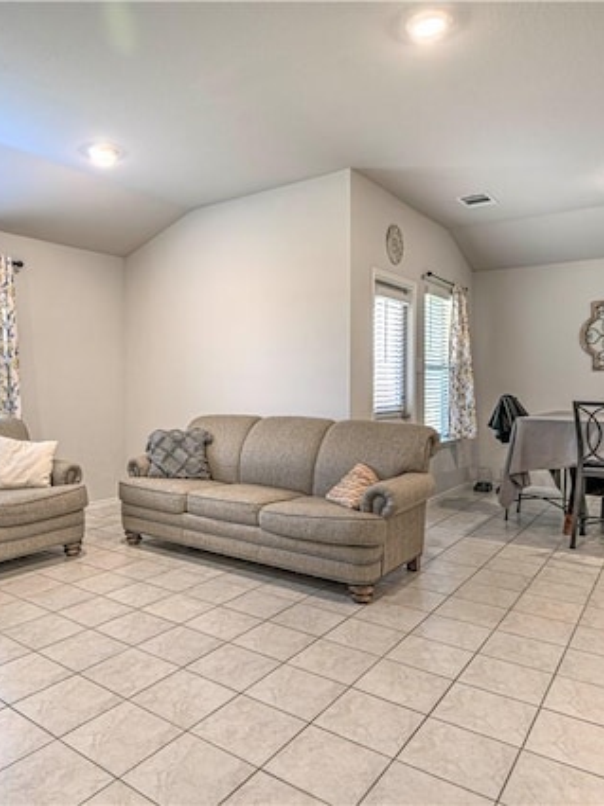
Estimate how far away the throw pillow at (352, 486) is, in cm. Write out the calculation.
Opposite edges: (368, 465), (339, 506)
Physical size ≈ 30.1 cm
Size in pixels = sqrt((368 - 339)^2 + (506 - 465)^2) = 50 px
Focal length ≈ 600 px
Distance = focal length * physical size / size in pixels = 600 * 30.1 / 50 = 361.2 cm
